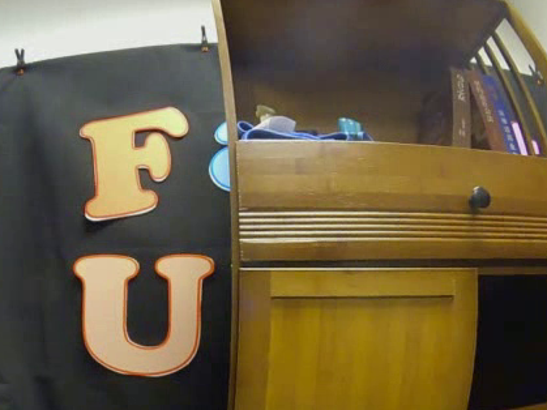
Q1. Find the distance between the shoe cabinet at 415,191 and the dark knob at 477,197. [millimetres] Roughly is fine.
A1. About 82 mm.

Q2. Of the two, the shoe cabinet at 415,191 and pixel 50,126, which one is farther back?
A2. Pixel 50,126.

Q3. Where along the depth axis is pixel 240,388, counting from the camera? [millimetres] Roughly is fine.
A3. About 403 mm.

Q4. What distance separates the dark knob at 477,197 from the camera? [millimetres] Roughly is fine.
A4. About 470 mm.

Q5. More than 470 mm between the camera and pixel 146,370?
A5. Yes.

